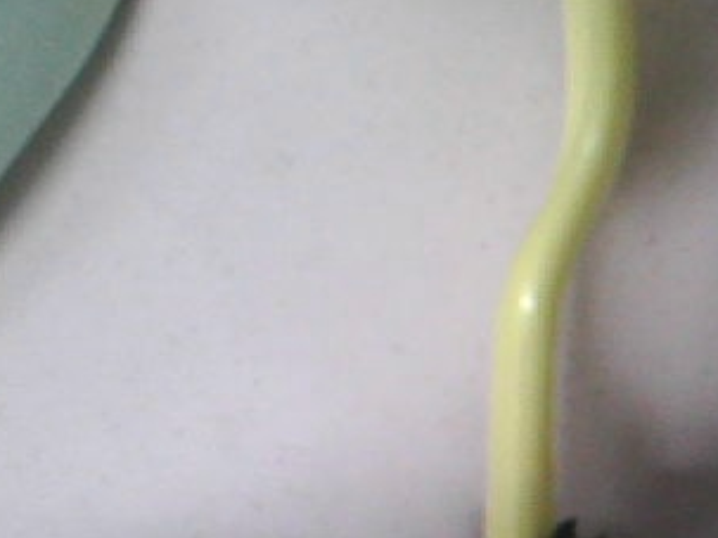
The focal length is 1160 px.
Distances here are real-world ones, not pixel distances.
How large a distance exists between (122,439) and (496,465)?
0.048m

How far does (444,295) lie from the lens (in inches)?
5.41

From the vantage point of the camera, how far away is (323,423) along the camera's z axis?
0.141m

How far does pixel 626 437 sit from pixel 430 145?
41 mm

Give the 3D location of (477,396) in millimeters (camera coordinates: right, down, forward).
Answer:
(14, 15, 136)

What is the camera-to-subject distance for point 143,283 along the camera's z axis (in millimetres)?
147

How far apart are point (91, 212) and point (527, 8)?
0.058m

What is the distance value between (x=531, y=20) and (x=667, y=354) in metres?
0.042

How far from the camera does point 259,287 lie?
0.143 metres

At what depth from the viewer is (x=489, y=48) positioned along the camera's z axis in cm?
13.6

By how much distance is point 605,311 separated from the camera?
0.132 meters

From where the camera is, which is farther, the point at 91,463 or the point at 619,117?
the point at 91,463

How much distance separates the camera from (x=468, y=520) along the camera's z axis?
0.446 ft

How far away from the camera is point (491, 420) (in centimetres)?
13.1

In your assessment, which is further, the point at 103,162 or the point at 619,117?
the point at 103,162

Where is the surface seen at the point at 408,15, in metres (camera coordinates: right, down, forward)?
(0.006, -0.030, 0.138)

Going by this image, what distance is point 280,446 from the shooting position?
5.62 inches

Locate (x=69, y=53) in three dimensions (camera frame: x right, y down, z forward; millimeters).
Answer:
(-33, -25, 142)

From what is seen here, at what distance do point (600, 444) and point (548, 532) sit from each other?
13 mm

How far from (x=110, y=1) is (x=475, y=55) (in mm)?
43
